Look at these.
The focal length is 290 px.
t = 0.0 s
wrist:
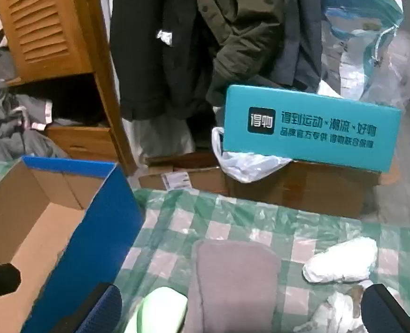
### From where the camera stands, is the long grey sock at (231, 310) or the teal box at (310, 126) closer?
The long grey sock

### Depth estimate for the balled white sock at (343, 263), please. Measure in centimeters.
About 29.1 centimetres

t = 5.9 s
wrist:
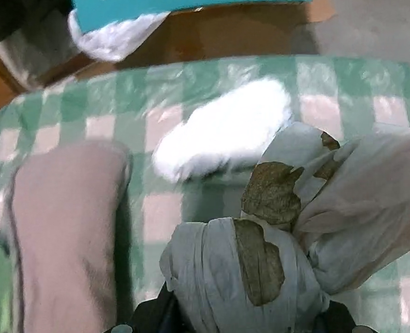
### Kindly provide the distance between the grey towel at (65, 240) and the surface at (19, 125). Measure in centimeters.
About 15.6 centimetres

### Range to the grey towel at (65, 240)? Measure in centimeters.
About 16.8 centimetres

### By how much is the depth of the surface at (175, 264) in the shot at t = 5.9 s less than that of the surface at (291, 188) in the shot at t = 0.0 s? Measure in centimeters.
52.7 centimetres

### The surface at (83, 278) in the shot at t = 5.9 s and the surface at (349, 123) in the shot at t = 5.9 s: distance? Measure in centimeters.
About 20.8 centimetres

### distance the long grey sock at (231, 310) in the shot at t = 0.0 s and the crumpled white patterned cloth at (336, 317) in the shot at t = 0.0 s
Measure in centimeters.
About 11.2 centimetres

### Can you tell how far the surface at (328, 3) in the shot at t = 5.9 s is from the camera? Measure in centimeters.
About 45.1 centimetres

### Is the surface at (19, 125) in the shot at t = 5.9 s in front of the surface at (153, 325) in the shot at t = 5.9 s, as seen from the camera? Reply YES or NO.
NO

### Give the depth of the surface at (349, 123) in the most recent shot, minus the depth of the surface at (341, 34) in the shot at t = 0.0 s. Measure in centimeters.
-26.1 centimetres

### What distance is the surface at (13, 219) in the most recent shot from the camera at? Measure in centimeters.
About 19.4 centimetres

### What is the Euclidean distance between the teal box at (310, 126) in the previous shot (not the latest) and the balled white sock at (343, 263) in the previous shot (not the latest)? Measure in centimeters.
About 29.6 centimetres

